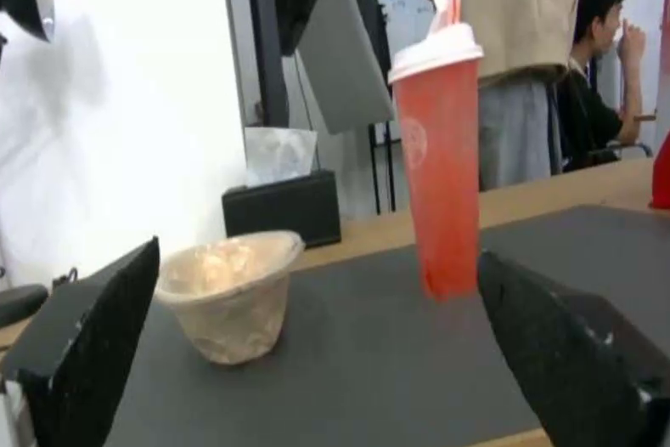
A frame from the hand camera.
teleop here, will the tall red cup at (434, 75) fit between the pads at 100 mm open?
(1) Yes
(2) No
(1) Yes
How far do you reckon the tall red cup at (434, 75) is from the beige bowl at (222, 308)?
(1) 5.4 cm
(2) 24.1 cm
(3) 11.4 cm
(2) 24.1 cm
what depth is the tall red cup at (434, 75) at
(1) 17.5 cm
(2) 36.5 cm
(2) 36.5 cm
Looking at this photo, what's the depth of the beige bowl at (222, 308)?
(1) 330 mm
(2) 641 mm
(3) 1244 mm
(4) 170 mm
(1) 330 mm
